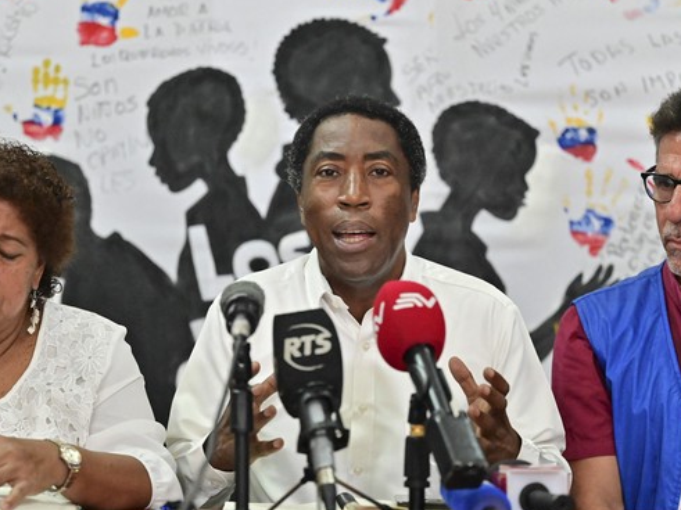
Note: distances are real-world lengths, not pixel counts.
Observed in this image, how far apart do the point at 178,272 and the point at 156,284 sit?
0.27ft

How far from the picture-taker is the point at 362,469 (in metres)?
3.25

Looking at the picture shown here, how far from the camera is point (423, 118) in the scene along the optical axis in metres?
3.98

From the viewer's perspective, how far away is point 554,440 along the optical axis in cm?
322

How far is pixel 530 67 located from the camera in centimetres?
399

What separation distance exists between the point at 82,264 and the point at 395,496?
1.48 m

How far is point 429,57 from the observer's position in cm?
398

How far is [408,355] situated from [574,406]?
159 centimetres

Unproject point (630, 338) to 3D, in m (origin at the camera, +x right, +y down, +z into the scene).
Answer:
(0.82, 0.24, 3.45)

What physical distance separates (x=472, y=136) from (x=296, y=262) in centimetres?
80

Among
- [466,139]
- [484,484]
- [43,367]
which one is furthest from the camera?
[466,139]

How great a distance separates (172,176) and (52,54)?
1.84 ft

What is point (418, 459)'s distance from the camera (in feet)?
6.92

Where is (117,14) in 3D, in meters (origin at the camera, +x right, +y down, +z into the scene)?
(-0.73, -0.79, 4.01)

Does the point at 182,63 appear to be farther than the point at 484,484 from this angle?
Yes

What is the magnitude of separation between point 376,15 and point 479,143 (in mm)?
535

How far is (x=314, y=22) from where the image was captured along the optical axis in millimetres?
3990

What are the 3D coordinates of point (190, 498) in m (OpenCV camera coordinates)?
(-0.20, 0.33, 1.64)

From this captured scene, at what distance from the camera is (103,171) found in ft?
13.1

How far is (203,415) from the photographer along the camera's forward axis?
128 inches

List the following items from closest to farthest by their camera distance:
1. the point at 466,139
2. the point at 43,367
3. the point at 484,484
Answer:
the point at 484,484
the point at 43,367
the point at 466,139

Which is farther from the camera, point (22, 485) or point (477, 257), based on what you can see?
point (477, 257)

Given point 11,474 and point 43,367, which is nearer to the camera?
point 11,474
